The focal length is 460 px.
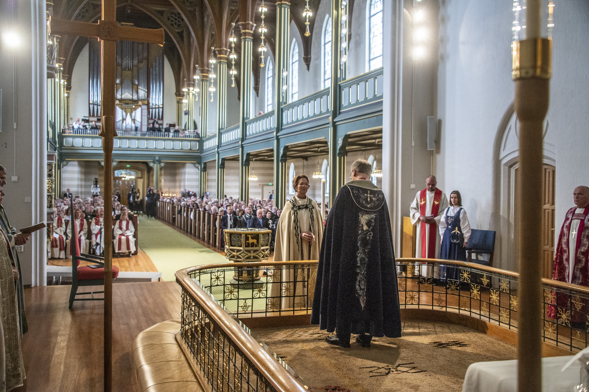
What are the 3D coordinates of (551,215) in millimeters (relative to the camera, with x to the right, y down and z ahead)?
(3516, 265, 6344)

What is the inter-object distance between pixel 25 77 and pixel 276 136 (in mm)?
8597

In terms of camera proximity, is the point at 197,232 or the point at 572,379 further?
the point at 197,232

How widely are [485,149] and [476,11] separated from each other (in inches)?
84.6

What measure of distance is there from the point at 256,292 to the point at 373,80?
16.8 feet

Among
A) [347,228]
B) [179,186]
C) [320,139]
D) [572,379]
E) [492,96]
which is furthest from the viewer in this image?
[179,186]

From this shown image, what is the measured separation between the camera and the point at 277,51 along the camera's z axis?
46.1 feet

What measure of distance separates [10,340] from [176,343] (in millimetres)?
1296

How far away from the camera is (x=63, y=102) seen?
24.9 meters

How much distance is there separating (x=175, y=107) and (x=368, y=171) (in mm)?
27397

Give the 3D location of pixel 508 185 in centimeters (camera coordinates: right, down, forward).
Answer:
(319, -15, 689)

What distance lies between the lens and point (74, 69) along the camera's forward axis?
27750mm

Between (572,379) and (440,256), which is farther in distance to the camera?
(440,256)

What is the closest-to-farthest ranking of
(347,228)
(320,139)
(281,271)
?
(347,228)
(281,271)
(320,139)

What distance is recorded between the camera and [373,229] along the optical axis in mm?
4102

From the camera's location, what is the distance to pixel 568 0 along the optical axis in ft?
18.0

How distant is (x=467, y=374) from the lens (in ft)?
7.62

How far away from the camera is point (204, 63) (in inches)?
903

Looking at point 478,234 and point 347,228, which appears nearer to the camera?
point 347,228

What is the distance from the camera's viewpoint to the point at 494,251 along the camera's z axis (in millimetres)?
6895

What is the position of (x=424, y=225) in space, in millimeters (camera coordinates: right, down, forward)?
(2048, 463, 7320)

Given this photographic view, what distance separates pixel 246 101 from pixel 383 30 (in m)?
10.1

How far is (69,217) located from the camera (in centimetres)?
1062
